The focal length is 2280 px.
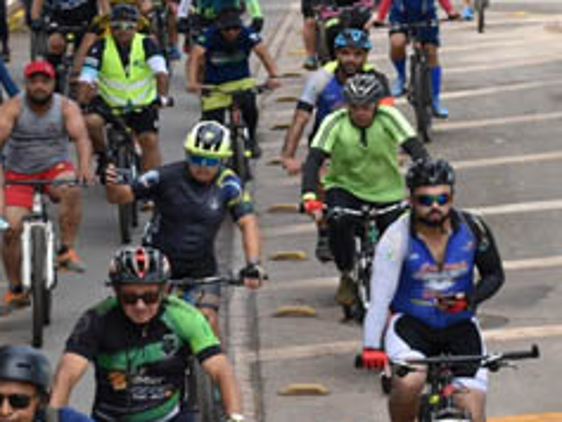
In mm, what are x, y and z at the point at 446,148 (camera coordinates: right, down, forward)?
(1680, -639, 23338)

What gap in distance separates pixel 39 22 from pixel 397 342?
42.8ft

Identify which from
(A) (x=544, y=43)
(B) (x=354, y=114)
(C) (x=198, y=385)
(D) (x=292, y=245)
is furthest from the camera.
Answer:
(A) (x=544, y=43)

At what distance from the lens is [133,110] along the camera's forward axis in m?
19.2

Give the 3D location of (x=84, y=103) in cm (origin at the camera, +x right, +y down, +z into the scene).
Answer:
(-165, -91, 1908)

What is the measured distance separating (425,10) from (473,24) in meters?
10.2

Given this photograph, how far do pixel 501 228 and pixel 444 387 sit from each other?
878 centimetres

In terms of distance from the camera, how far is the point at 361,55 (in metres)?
17.1

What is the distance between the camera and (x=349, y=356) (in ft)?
50.4

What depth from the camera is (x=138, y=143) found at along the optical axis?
1950 cm

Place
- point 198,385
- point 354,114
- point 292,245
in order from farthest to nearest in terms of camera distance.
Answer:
point 292,245
point 354,114
point 198,385

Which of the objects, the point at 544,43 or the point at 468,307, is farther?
the point at 544,43

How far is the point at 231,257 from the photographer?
18.9 meters

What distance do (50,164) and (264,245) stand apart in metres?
3.10

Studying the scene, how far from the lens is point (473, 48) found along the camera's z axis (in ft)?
101

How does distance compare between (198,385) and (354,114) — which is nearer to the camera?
(198,385)

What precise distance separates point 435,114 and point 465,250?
44.3 ft

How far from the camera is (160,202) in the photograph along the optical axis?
44.3 ft

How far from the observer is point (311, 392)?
14.4 m

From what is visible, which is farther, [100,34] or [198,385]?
[100,34]

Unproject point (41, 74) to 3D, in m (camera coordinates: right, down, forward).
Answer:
(-1.75, -1.00, 16.61)

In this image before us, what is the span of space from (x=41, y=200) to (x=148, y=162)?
287 centimetres

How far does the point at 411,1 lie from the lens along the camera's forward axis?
23054 millimetres
